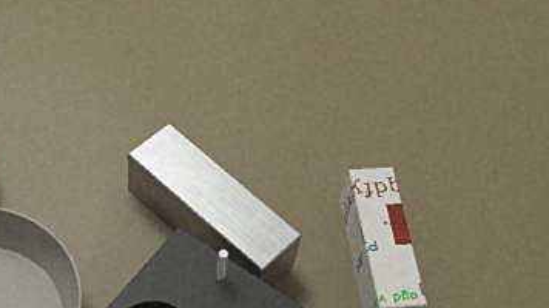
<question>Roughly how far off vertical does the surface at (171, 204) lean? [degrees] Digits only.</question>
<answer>1</answer>
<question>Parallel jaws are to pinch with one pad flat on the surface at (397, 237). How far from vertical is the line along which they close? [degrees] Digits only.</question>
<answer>0</answer>
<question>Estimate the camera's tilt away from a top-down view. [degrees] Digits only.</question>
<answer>36</answer>
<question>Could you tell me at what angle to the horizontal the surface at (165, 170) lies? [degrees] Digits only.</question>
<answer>0</answer>
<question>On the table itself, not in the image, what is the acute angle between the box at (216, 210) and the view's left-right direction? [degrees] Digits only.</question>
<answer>43</answer>
